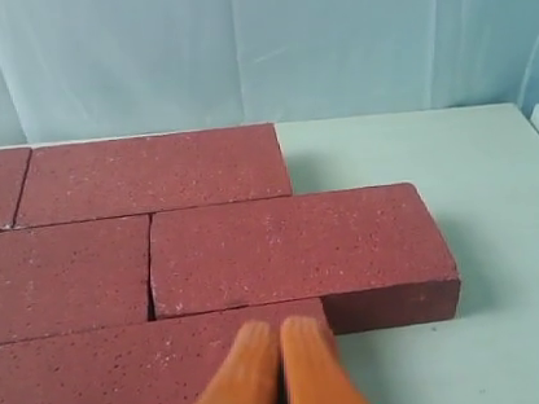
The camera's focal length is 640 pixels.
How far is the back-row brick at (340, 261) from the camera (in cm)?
49.8
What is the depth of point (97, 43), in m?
0.667
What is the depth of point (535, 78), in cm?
75.2
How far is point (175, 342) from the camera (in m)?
0.440
